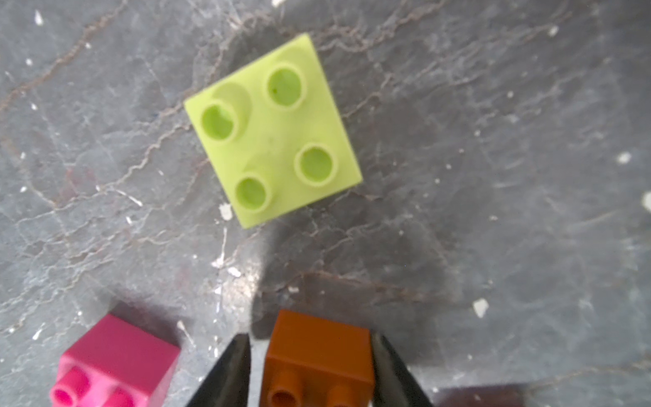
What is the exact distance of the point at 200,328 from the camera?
10.5cm

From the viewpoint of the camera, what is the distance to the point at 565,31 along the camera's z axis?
2.69 inches

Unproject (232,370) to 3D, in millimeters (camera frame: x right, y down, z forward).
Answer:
(-25, 41, 76)

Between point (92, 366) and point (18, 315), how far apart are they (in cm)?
5.3

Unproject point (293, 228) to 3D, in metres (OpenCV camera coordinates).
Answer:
(-0.011, 0.007, 0.090)

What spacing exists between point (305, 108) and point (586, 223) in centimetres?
8.4

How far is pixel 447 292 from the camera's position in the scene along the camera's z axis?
92mm

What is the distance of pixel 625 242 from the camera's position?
8.3 centimetres

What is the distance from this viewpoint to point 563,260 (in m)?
0.086

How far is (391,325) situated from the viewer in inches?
3.83

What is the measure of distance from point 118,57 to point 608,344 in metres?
0.169

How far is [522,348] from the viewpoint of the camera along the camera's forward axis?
9.6 centimetres

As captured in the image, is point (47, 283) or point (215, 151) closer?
point (215, 151)

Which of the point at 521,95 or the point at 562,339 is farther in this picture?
the point at 562,339

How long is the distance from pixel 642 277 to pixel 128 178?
0.518 feet

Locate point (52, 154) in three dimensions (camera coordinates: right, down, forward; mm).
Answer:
(-92, -15, 88)

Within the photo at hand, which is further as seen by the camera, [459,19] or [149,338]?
[149,338]

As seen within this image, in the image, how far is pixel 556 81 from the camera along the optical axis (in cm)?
7.2

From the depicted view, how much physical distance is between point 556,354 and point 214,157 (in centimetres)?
11.8

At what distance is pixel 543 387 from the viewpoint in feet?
0.327

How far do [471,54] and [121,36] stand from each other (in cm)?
9.7
